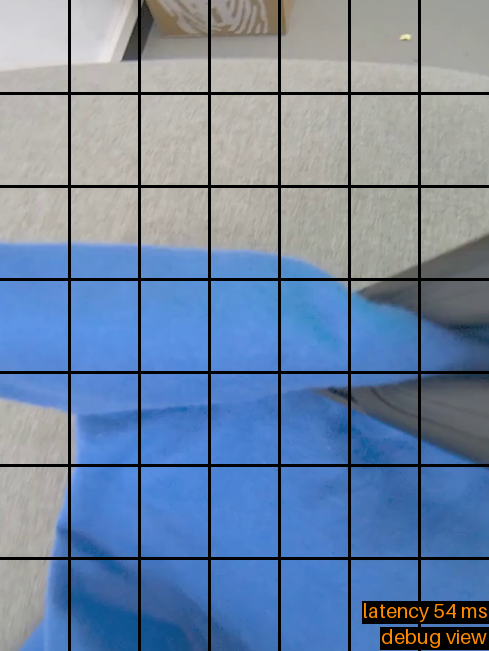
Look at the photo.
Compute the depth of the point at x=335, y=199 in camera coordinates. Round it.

7 in

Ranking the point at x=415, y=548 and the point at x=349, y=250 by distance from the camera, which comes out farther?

The point at x=349, y=250

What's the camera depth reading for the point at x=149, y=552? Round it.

6 in

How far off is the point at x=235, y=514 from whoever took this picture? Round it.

6 in

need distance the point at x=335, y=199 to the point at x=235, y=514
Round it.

6 in

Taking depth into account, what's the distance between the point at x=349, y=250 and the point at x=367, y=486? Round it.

4 in

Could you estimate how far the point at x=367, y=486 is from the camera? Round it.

5 in

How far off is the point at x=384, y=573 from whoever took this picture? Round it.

5 in

